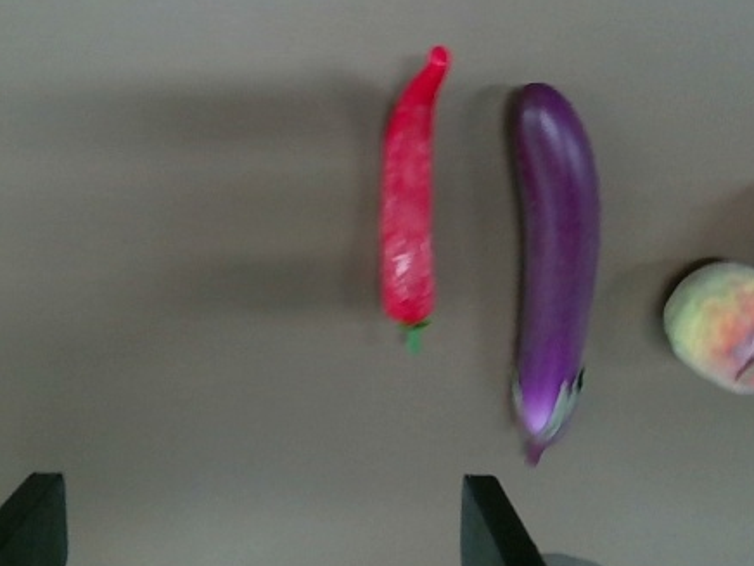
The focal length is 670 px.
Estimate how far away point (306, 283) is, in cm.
39.1
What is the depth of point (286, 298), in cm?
39.3
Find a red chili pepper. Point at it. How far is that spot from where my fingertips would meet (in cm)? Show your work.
Where the fingertips would meet: at (265, 489), depth ≈ 16.4 cm
Red chili pepper: at (408, 141), depth ≈ 35.0 cm
Forward = object depth − fingertip depth = 35.0 − 16.4 = 18.6 cm
Right of the fingertips ≈ 6.3 cm
Down from the fingertips ≈ -11.2 cm
Total distance = √(forward² + right² + down²) = √(18.6² + 6.3² + (-11.2)²) = 22.6 cm
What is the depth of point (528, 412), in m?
0.416
